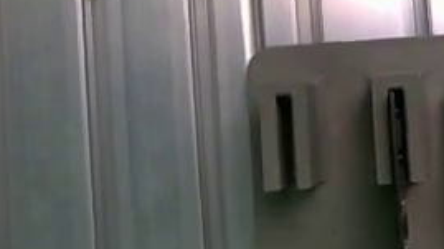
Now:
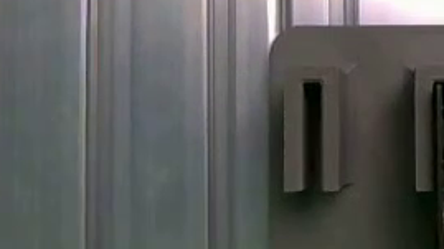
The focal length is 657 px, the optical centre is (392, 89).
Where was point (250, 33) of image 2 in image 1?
[228, 54]
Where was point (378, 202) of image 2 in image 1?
[349, 195]
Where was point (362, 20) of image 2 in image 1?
[326, 37]
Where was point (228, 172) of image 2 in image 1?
[217, 177]
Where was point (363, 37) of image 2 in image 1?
[327, 53]
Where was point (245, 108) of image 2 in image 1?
[228, 120]
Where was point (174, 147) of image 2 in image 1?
[168, 159]
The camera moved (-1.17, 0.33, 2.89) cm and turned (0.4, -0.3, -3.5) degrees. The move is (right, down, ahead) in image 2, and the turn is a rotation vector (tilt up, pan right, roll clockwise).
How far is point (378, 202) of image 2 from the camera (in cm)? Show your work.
In image 1: (349, 195)
Lens distortion: small
Corrected for the turn = (349, 195) rotated by (-0.4, 0.3, 3.5) degrees = (346, 197)
Parallax in x = 346 - 378 = -32 px
Pixels from centre = 346 - 392 = -46 px
Depth = (focal length · move right - pixels from centre · move ahead) / parallax = (657 · (-1.17) - (-46) · 2.89) / (-32) = (-768.69 - (-132.94)) / (-32) = -635.75 / (-32) = 19.9 cm
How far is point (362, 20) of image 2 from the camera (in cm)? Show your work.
In image 1: (326, 37)
Lens distortion: small
Corrected for the turn = (326, 37) rotated by (-0.4, 0.3, 3.5) degrees = (333, 38)
Parallax in x = 333 - 362 = -29 px
Pixels from centre = 333 - 392 = -59 px
Depth = (focal length · move right - pixels from centre · move ahead) / parallax = (657 · (-1.17) - (-59) · 2.89) / (-29) = (-768.69 - (-170.51)) / (-29) = -598.18 / (-29) = 20.6 cm
